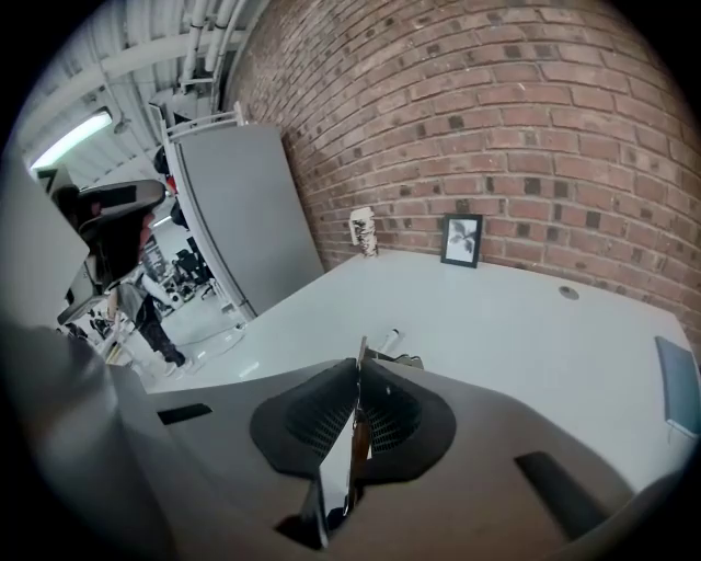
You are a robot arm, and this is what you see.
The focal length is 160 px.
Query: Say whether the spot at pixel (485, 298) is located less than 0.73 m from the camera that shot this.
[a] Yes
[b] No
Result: a
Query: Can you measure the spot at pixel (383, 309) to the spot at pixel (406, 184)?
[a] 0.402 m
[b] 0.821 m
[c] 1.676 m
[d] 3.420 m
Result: a
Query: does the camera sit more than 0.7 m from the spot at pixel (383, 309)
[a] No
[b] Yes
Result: a
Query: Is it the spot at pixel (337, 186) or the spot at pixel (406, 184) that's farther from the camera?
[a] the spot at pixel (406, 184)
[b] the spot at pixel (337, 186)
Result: b
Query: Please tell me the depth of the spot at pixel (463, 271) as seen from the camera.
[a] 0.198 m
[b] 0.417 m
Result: b
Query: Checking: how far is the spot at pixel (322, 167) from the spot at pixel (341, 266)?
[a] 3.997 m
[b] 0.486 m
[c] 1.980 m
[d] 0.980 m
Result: b
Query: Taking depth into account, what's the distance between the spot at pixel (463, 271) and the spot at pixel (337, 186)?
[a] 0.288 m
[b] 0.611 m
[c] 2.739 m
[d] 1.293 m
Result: b
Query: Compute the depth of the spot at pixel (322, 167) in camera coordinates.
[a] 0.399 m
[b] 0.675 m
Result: b
